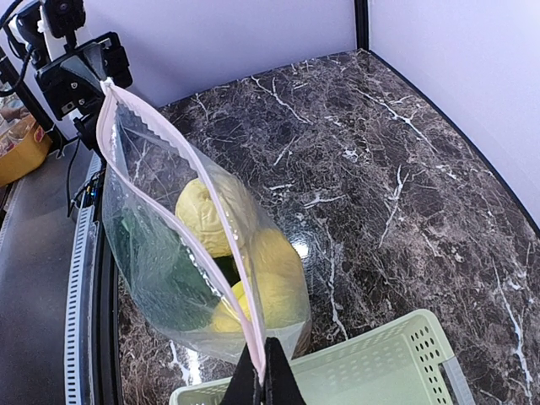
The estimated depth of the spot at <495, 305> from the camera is 0.295 m.
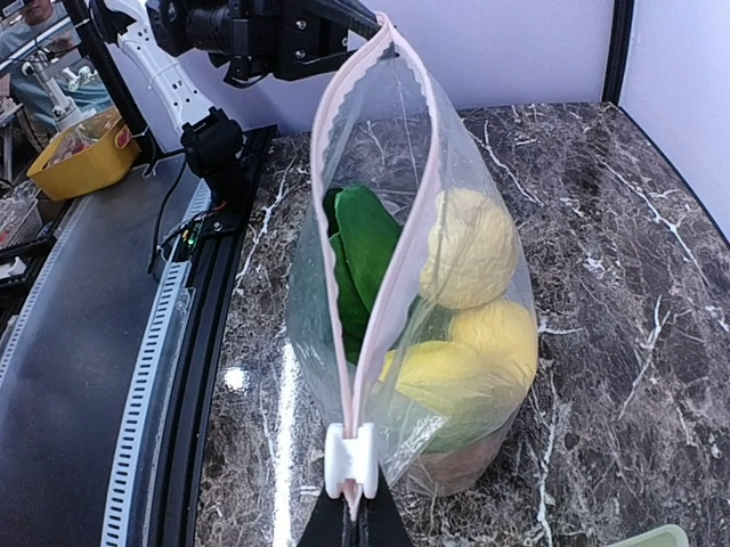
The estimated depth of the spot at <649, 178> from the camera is 0.481 m.
